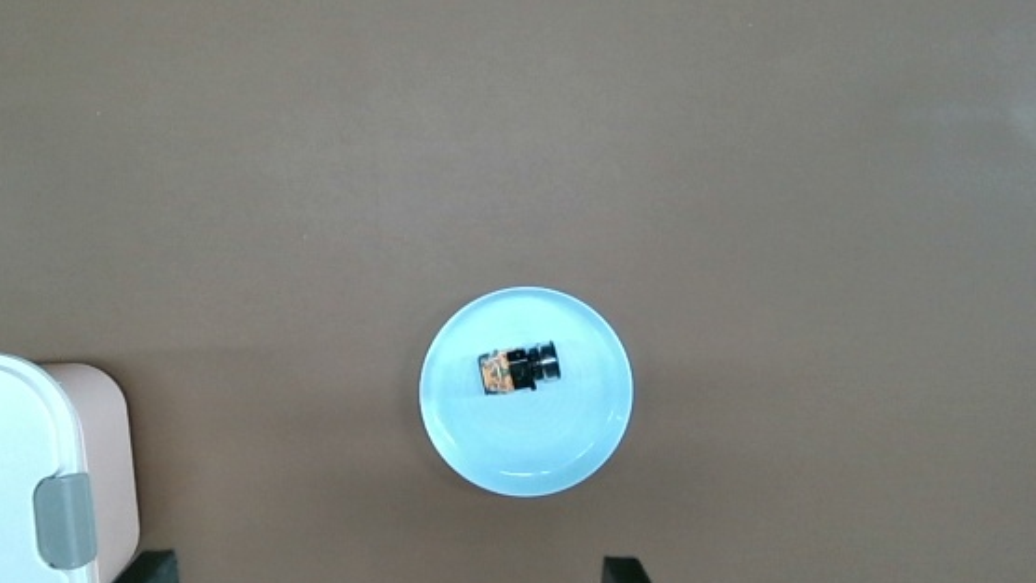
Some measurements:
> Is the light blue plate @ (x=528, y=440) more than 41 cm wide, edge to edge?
Nope
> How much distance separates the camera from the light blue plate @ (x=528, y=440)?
The depth is 64.2 cm.
